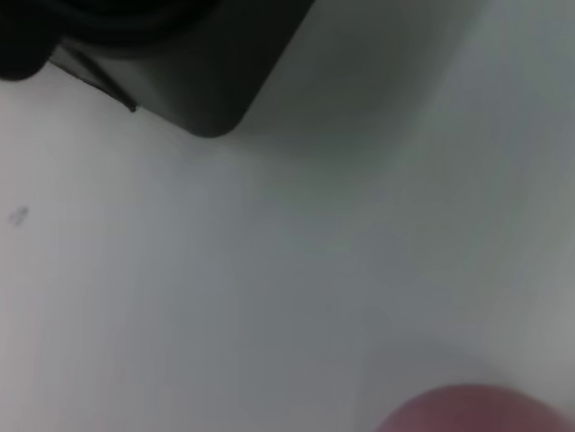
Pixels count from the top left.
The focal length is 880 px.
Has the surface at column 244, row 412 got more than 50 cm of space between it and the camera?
No.
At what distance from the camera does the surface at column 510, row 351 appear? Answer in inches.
9 in.
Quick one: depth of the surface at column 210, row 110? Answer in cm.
19 cm.
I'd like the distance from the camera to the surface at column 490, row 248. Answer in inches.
9 in.
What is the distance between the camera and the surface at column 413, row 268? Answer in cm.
22 cm.
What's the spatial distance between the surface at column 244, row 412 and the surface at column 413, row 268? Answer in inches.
2 in.
